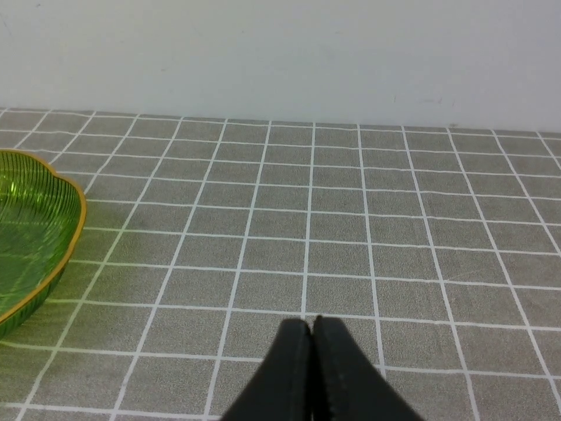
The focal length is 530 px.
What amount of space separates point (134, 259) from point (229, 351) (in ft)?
0.393

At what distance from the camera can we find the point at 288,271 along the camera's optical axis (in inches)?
15.41

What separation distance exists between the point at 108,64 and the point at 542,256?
0.474 meters

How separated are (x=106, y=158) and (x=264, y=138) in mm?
162

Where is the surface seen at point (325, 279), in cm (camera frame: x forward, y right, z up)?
(38.4, 3.3, -5.1)

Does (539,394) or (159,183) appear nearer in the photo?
(539,394)

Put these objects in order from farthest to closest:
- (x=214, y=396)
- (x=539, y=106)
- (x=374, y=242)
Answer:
(x=539, y=106), (x=374, y=242), (x=214, y=396)

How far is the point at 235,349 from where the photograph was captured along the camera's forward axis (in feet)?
1.077

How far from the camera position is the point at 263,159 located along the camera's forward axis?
1.755 ft

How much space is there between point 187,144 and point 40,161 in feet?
0.539

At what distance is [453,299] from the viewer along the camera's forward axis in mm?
369

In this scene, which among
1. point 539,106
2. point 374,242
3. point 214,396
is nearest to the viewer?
point 214,396

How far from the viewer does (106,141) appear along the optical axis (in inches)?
22.13

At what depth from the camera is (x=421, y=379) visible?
31.1 cm

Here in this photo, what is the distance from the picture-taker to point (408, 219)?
0.450 metres

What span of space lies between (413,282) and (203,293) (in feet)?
0.495

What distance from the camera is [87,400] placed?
0.976 feet

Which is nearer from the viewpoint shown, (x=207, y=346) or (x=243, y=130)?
(x=207, y=346)

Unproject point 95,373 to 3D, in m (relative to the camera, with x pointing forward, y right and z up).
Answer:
(0.313, -0.108, -0.095)

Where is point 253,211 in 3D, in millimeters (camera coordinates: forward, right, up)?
(456, -23, -1)

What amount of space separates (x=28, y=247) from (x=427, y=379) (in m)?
0.296

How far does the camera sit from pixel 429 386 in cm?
30.7

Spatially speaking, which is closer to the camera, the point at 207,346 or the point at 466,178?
the point at 207,346
